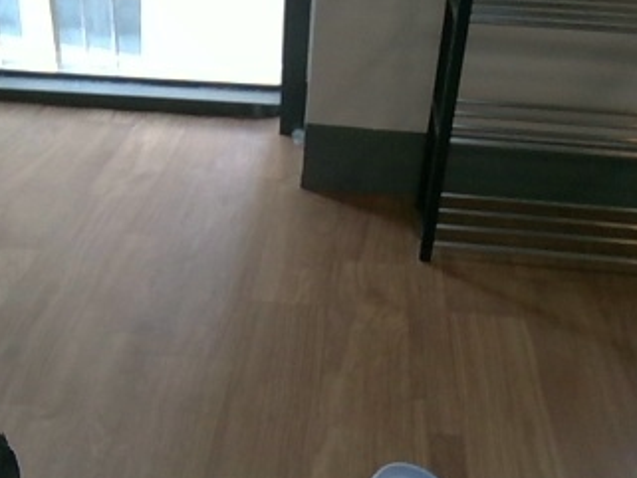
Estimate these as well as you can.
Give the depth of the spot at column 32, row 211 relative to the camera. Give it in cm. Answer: 125.7cm.
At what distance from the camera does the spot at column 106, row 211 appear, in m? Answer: Around 1.266m.
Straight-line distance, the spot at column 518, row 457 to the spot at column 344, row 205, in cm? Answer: Somewhere around 60.3cm.
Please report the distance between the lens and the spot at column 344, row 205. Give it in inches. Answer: It's about 51.8in away.
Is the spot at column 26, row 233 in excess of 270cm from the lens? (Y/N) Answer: N
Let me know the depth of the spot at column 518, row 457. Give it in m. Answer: Estimated at 0.803m.
